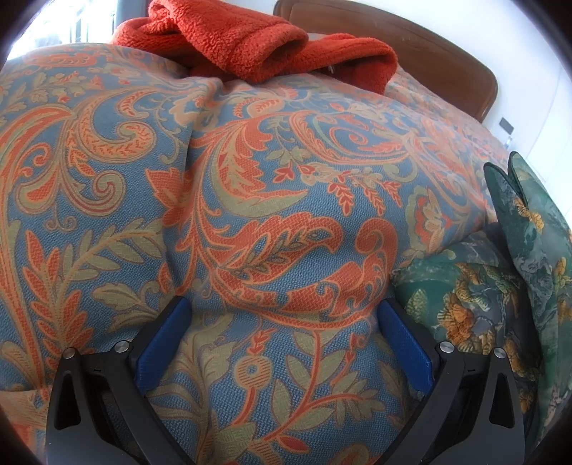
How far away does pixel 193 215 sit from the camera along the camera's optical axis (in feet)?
0.363

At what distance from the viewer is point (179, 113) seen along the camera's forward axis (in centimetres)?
12.8

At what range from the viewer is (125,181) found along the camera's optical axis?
9.0 cm

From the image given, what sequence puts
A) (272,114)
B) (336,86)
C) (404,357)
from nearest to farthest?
(404,357), (272,114), (336,86)

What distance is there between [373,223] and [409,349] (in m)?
0.067

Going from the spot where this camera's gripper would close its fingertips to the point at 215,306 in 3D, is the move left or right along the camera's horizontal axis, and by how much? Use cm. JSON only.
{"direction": "left", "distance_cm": 3.2}

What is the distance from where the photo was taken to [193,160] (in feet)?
0.420

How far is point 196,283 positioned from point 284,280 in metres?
0.044

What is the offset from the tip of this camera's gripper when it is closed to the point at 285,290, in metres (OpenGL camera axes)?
(0.001, 0.012, 0.035)

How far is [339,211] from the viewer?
4.18 inches

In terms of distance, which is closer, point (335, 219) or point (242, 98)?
point (335, 219)

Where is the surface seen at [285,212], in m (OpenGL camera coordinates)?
(0.001, 0.012, -0.105)

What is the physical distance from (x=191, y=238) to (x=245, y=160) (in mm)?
56

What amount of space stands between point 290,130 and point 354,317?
132mm

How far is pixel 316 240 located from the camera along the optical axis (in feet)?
0.336

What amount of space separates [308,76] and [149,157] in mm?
277

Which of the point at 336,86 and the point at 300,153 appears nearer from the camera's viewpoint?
the point at 300,153

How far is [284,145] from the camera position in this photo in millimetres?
137

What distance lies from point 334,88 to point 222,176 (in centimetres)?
24.0

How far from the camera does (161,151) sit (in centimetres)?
10.9

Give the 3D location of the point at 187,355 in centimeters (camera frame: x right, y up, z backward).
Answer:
(-4.6, -5.6, -8.7)

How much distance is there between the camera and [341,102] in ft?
0.693

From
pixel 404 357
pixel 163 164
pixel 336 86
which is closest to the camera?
pixel 404 357

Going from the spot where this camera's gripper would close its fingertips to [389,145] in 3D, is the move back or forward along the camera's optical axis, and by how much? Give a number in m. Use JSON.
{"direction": "forward", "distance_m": 0.031}

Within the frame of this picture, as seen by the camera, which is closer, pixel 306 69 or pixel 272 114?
pixel 272 114

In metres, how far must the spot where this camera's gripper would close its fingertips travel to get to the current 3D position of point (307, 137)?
0.110

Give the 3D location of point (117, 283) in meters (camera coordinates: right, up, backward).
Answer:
(-0.076, -0.021, -0.079)
